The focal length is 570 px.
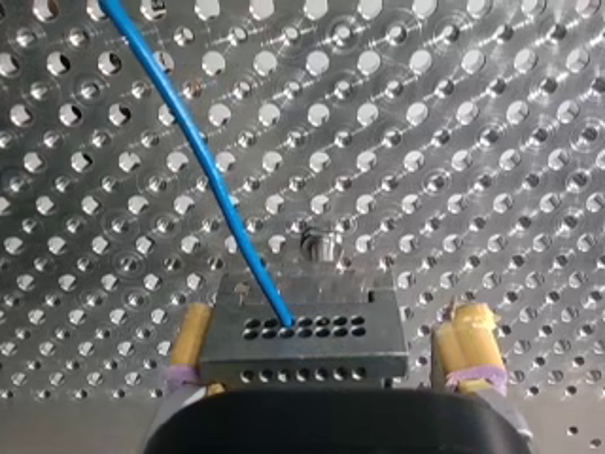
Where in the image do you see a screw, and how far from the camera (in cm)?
(322, 244), 25.4 cm

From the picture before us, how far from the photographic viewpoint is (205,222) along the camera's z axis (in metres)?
0.261

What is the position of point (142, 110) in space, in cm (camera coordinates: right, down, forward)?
(-6.5, -4.7, 23.7)

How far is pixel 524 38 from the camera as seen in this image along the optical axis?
218 millimetres

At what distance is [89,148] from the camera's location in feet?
0.806

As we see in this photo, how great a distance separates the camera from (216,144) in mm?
243

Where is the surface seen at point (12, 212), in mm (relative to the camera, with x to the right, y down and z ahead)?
(-129, -6, 262)

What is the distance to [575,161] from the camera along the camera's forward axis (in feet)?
0.786

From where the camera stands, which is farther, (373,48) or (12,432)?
(12,432)

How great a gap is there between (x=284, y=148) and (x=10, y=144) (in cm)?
11.5

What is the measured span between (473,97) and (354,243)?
0.082 meters

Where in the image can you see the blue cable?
[203, 161]

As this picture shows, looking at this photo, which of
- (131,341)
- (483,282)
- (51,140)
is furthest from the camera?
(131,341)

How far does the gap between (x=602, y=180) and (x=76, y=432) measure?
11.93 inches

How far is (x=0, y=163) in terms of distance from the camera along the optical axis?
0.251 meters

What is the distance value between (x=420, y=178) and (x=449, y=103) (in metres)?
0.034

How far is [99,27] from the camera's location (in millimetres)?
223

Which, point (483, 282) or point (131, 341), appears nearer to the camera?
point (483, 282)

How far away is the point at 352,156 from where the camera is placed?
243 mm
